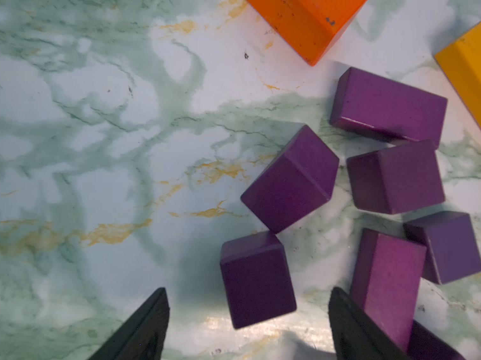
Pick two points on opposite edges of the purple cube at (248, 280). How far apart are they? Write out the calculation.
True span ≈ 3.0 cm
Edge pixels: (224, 286), (289, 272)
Apparent span = √((289 - 224)² + (286 - 272)²) = 66 px
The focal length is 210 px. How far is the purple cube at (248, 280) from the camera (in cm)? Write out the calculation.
Distance = focal length · true span / apparent span = 210 · 3.0 / 66 = 9.5 cm
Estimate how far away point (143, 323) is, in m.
0.075
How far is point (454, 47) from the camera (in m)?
0.126
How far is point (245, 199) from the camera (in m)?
0.122
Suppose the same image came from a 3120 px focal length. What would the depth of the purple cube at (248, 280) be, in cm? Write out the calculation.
Distance = focal length · true span / apparent span = 3120 · 3.0 / 66 = 141.8 cm
